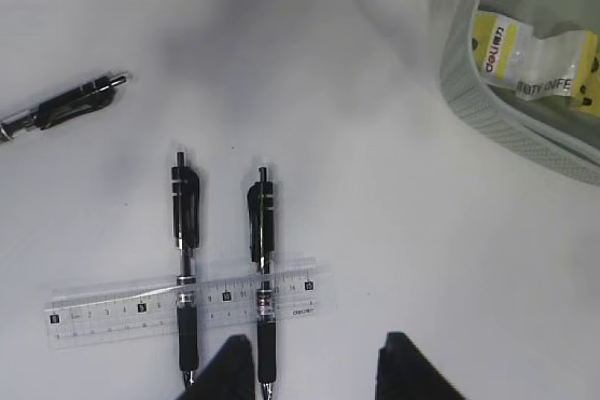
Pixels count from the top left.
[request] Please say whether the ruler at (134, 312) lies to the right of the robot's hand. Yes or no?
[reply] no
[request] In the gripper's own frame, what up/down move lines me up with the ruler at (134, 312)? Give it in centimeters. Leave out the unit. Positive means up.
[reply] -10.0
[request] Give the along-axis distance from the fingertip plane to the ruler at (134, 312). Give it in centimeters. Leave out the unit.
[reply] 17.6
